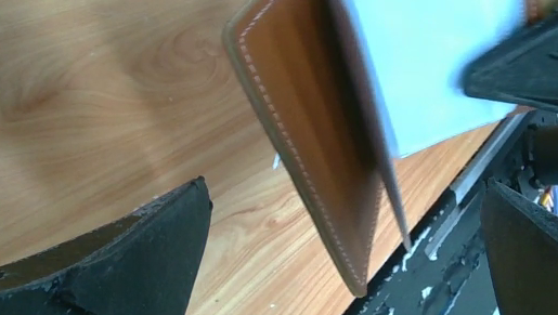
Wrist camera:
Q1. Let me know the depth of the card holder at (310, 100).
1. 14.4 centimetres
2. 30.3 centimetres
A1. 1

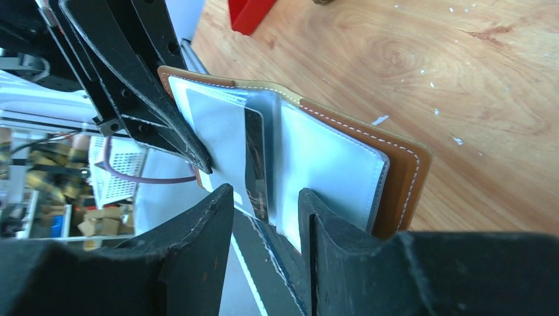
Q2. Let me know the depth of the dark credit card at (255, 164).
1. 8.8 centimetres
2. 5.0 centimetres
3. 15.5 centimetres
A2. 3

